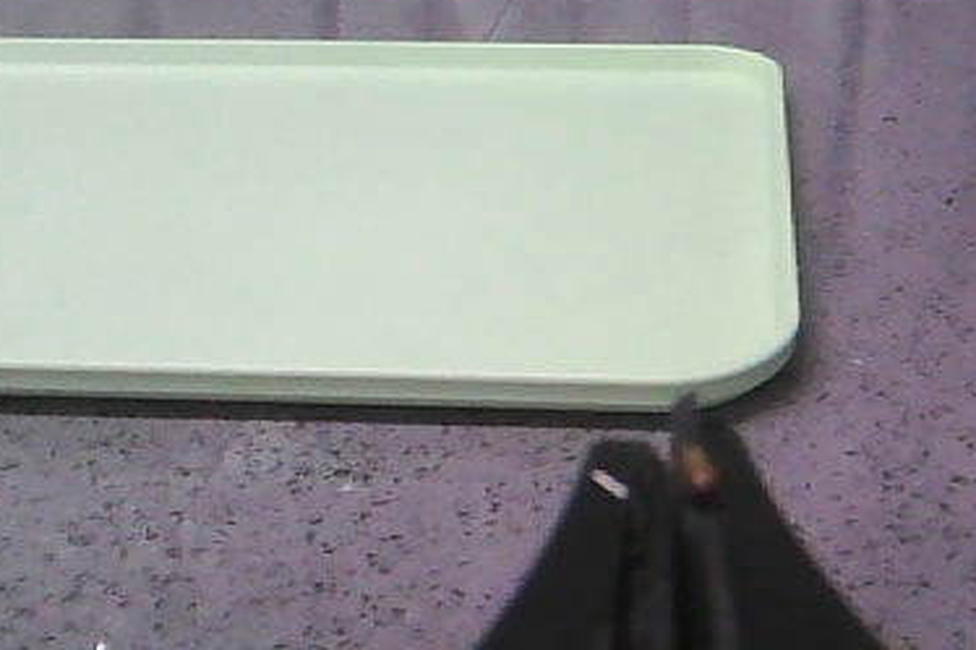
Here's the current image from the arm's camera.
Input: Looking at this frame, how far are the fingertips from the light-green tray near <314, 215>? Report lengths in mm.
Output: 309
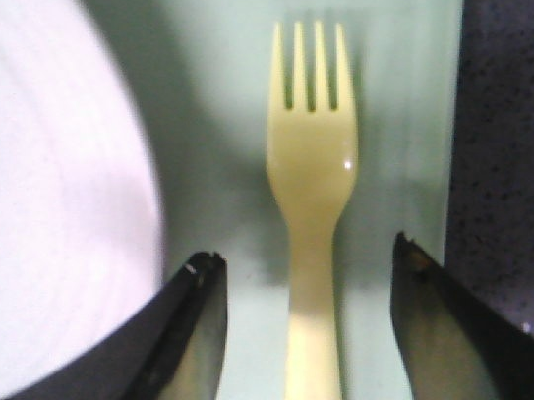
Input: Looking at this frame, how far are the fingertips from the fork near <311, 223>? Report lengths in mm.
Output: 26
